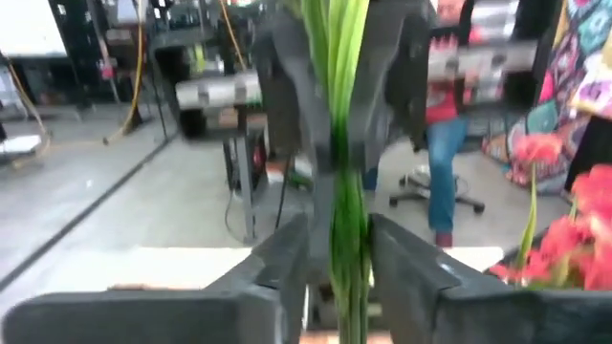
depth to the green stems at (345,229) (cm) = 10
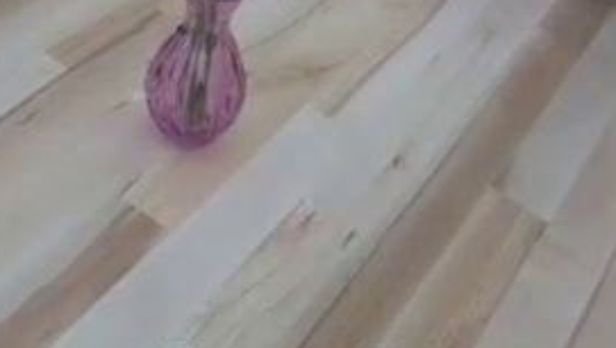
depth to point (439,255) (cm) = 46
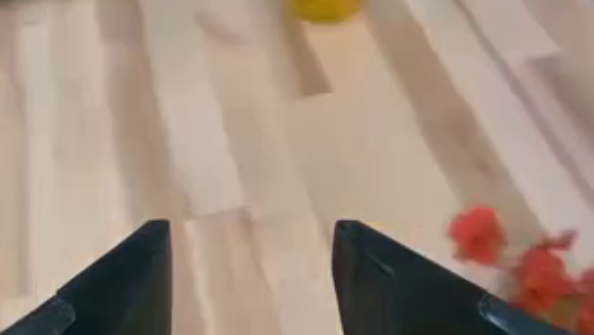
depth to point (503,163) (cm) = 42
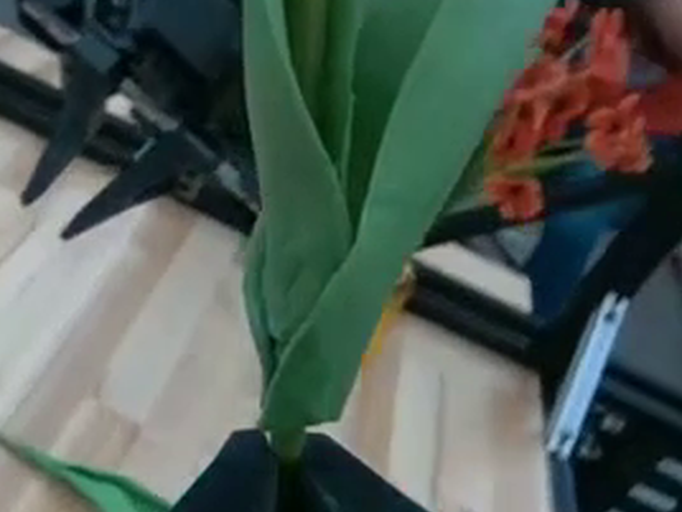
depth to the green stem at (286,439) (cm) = 10
